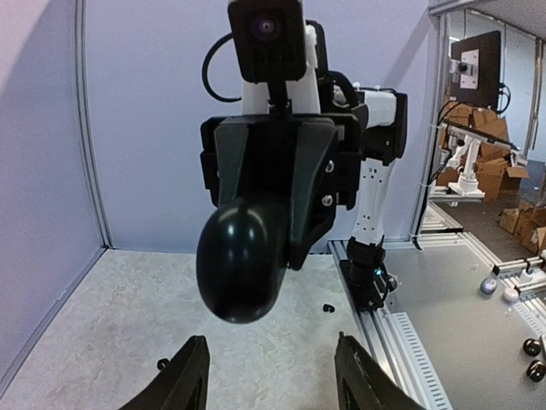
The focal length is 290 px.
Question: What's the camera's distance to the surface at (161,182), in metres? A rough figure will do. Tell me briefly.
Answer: Looking through the camera, the surface at (161,182) is about 0.81 metres away.

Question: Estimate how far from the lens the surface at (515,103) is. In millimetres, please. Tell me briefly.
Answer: The range from the camera to the surface at (515,103) is 3243 millimetres.

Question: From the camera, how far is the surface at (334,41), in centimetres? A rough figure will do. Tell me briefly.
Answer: Seen from the camera, the surface at (334,41) lies at a depth of 67 centimetres.

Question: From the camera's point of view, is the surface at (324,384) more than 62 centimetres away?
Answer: no

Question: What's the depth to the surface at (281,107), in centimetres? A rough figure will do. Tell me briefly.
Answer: Relative to the camera, the surface at (281,107) sits at a depth of 17 centimetres.

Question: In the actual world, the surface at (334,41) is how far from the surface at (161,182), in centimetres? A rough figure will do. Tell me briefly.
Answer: Going straight from the surface at (334,41) to the surface at (161,182) covers 62 centimetres.

